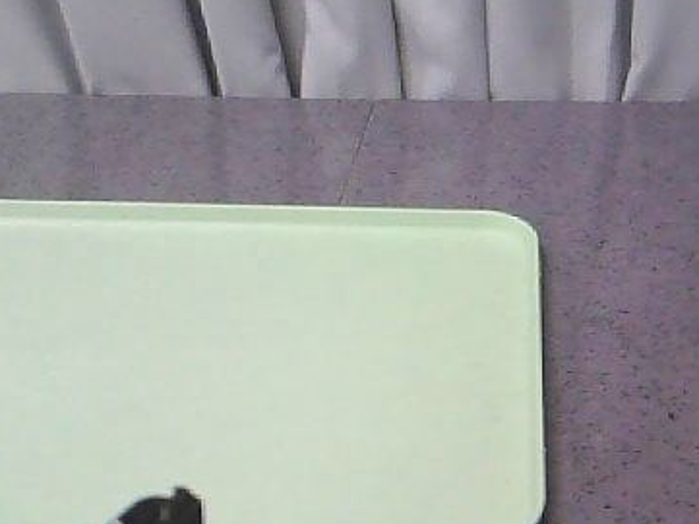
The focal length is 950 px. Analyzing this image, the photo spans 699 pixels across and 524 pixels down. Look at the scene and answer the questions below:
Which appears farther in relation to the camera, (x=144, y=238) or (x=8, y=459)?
(x=144, y=238)

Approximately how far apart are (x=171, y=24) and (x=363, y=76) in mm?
152

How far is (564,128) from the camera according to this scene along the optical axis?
69.7cm

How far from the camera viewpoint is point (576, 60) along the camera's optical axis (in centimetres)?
74.6

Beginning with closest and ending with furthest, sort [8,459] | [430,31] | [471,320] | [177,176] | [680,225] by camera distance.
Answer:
[8,459]
[471,320]
[680,225]
[177,176]
[430,31]

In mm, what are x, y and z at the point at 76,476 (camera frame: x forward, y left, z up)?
(417, 115, -92)

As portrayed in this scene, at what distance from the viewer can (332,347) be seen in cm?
47.9

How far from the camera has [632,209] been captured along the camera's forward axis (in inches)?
23.12

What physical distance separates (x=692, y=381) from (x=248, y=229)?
27.6cm

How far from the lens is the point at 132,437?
434 mm

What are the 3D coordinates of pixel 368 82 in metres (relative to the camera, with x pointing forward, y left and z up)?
(0.772, -0.016, 0.144)

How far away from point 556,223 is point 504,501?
23.7 centimetres

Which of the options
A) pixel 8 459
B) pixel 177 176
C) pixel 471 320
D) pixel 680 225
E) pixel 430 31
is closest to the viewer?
pixel 8 459

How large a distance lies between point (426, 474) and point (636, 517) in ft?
0.289

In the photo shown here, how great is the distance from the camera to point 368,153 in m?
0.680

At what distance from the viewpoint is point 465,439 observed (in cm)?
41.9

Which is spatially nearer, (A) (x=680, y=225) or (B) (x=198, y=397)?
(B) (x=198, y=397)

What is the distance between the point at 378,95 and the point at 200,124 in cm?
14.3

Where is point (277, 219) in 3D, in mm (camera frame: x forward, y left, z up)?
(588, 43, 26)

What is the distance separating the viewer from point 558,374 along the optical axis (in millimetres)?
455

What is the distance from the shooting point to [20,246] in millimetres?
591

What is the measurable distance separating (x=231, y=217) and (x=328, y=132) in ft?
0.506

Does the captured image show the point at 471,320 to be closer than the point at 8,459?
No
